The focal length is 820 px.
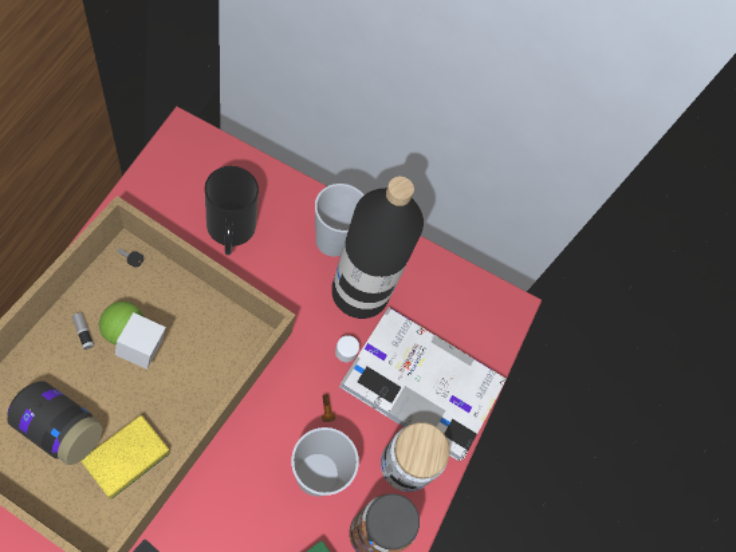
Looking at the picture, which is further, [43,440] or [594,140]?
[594,140]

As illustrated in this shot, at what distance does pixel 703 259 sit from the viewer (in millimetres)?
2271

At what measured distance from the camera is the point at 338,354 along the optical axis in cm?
116.0

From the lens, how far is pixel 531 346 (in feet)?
6.831

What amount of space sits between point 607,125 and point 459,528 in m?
1.098

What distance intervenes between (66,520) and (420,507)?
45.8 cm

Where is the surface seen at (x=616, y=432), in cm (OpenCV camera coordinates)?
(61.6, 38.8, 202.5)

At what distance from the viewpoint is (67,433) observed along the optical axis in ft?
3.253

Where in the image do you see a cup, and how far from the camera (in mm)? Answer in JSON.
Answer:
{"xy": [325, 461], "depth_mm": 1109}

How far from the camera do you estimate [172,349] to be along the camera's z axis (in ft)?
3.738

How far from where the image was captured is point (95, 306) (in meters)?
1.147

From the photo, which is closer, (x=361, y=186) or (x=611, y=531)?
(x=361, y=186)

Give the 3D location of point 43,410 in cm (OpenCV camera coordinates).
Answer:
(-39.6, 16.5, 100.2)

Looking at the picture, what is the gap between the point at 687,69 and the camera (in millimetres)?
975

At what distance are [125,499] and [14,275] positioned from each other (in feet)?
1.838

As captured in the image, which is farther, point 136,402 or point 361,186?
point 361,186

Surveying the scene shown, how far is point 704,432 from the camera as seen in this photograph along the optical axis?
2.063 meters

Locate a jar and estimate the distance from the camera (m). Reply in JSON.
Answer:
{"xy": [54, 422], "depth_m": 0.995}

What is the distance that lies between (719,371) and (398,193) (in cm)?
153.1
